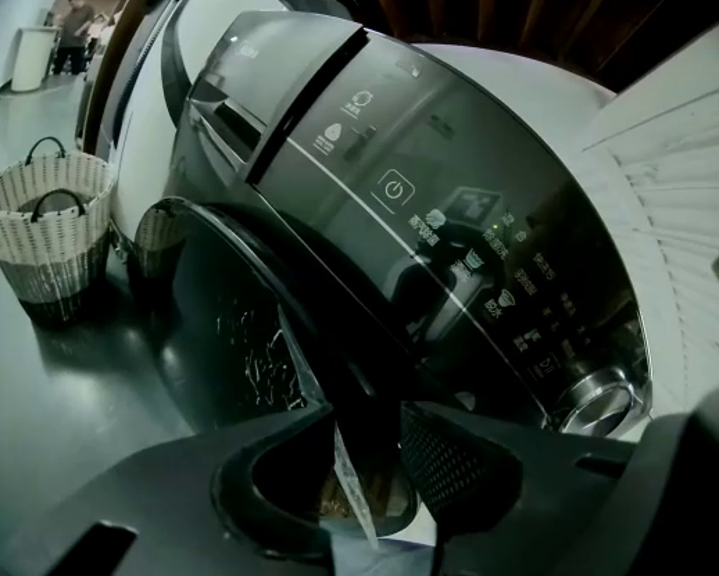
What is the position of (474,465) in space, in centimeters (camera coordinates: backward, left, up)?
(-4.6, -3.5, -5.4)

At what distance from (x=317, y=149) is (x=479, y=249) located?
0.108 metres

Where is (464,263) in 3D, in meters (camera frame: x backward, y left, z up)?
(-0.100, -0.053, 0.013)

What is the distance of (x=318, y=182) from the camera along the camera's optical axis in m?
0.118

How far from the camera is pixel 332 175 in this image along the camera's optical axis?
0.375 ft

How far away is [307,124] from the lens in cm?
11.2

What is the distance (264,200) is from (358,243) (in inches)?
3.03

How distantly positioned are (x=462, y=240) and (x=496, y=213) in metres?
0.022

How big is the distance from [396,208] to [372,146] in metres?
0.038

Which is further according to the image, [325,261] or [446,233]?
[325,261]

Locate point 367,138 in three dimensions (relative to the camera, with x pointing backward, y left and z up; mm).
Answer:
(-103, -4, 83)

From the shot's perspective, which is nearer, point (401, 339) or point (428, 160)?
point (428, 160)

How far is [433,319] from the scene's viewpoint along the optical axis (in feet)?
0.370

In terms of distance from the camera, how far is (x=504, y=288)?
0.095 m

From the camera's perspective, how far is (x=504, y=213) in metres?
0.088

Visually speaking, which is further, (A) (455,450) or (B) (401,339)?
(B) (401,339)

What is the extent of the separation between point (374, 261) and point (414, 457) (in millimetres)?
103

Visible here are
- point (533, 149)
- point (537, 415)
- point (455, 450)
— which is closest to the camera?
point (455, 450)

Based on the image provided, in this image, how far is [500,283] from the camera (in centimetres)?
9.5

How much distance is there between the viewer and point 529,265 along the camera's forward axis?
0.289 ft

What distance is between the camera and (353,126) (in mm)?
103

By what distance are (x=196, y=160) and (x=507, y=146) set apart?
247 millimetres

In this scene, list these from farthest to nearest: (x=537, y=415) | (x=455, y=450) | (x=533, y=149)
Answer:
(x=537, y=415)
(x=533, y=149)
(x=455, y=450)
